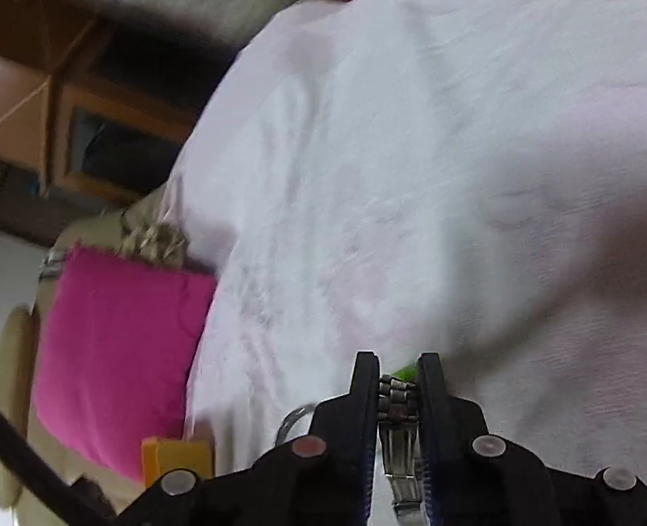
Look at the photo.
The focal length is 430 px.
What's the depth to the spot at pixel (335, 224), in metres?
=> 0.304
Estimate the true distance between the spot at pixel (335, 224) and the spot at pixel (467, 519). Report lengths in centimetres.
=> 25.4
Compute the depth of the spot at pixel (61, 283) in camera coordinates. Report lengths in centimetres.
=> 71.7
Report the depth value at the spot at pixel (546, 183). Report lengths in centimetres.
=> 15.0
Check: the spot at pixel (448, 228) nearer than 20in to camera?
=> Yes
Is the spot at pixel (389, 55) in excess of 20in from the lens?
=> No
